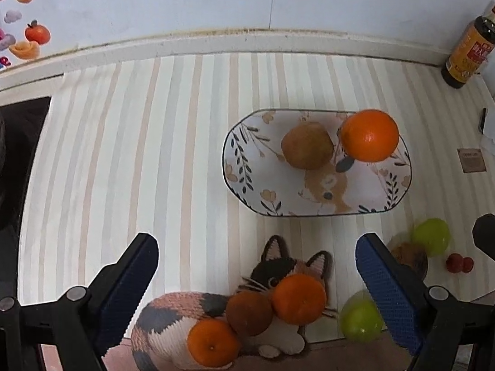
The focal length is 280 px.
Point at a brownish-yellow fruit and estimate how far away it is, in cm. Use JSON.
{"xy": [307, 148], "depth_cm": 33.9}
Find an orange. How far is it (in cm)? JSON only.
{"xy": [370, 134], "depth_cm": 33.5}
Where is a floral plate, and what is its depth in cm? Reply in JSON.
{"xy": [348, 187], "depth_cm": 37.4}
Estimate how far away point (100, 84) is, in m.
0.446
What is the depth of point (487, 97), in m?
0.478
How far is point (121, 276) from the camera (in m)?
0.082
